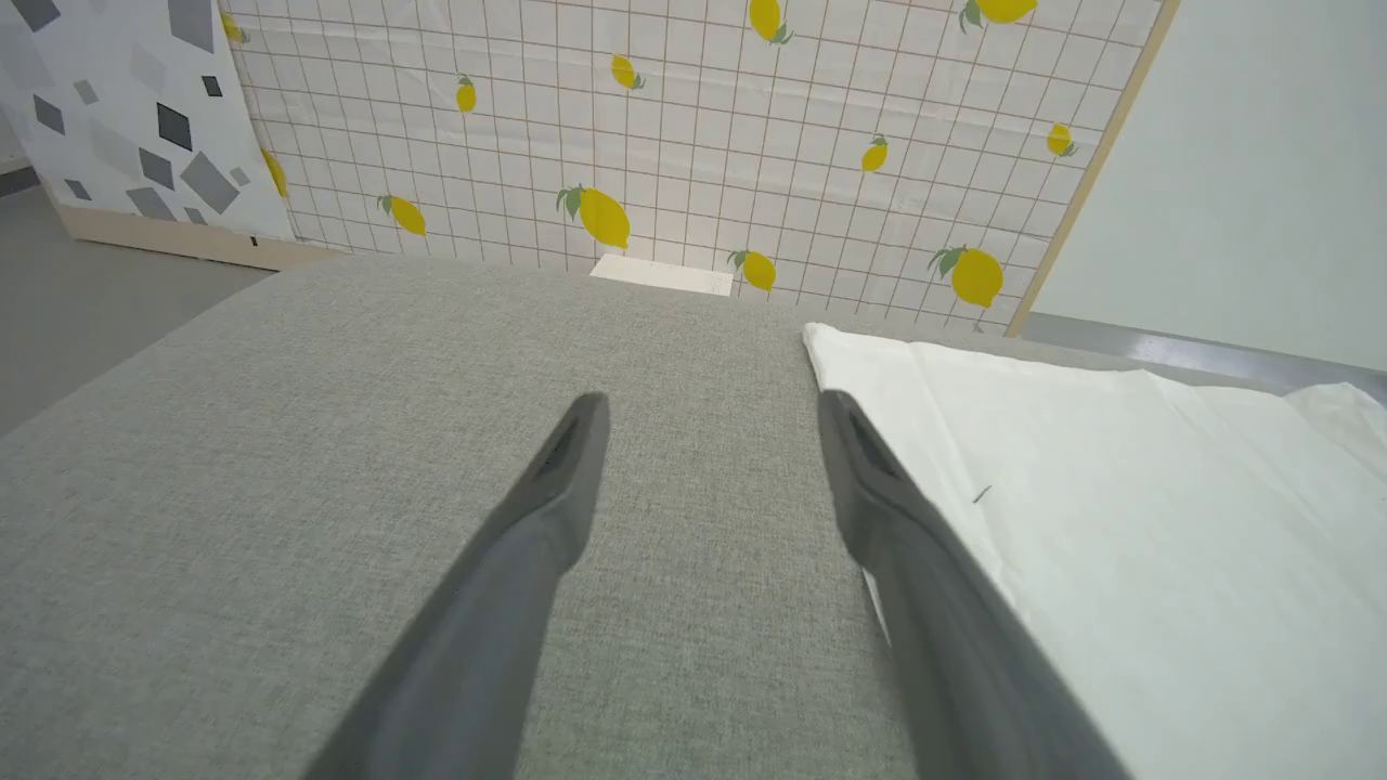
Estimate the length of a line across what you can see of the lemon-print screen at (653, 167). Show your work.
True size ≈ 119.2 cm
Endpoints: (282, 167), (1100, 167)
Apparent size = 1100 - 282 = 818 px
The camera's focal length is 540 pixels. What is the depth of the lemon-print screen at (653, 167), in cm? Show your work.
Distance from the camera = focal length · true size / apparent size = 540 · 119.2 / 818 = 78.7 cm
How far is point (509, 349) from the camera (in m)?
0.28
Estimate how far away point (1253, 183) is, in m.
0.81
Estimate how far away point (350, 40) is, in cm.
71.5
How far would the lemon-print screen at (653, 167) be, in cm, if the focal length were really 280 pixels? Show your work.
Distance from the camera = focal length · true size / apparent size = 280 · 119.2 / 818 = 40.8 cm
